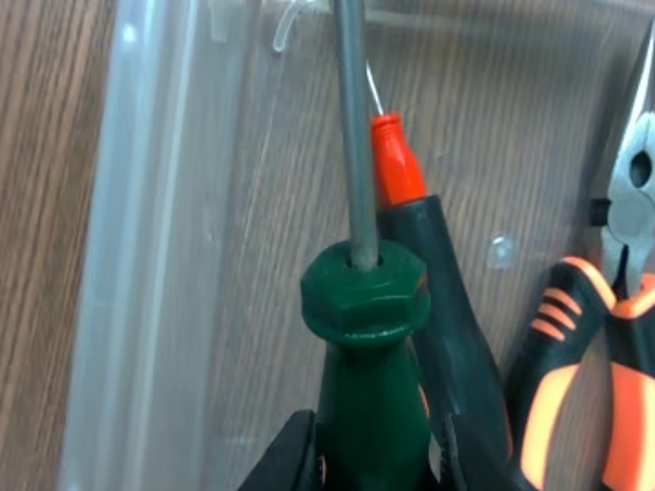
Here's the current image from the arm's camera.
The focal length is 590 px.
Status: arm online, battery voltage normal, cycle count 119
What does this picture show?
It shows a green-handled tool between your gripper fingers, above a clear plastic container with other hand tools in it.
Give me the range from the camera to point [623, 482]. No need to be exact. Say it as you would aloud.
Seventeen centimetres
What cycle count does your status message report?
119 cycles
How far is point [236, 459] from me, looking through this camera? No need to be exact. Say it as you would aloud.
Seventeen centimetres
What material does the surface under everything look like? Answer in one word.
Wood
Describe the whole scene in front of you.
A green-handled tool with a metal shaft is close to the camera, with dark gripper fingers around its handle. Behind it, a clear plastic container holds a black-handled tool with a red collar and a pair of pliers with black and orange grips. The container sits on a brown wood-grain surface.
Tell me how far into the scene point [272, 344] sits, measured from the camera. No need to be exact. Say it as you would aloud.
Seventeen centimetres
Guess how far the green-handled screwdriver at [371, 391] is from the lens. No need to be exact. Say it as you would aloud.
Eight centimetres
